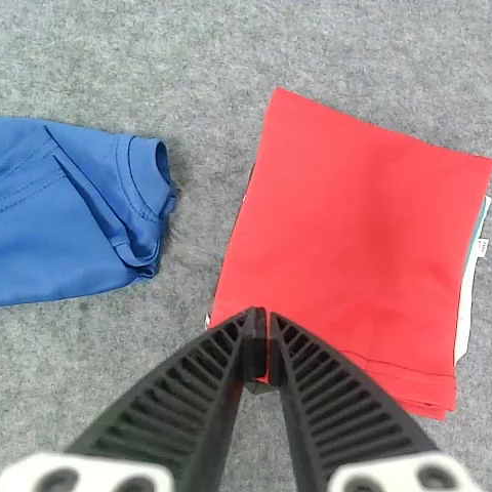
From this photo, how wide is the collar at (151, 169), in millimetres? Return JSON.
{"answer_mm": 30}

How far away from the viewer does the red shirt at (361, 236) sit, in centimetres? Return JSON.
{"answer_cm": 28.4}

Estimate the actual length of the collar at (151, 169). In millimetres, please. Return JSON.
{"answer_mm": 54}

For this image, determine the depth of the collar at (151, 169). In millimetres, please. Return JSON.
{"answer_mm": 292}

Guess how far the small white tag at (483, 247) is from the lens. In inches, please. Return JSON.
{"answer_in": 13.6}

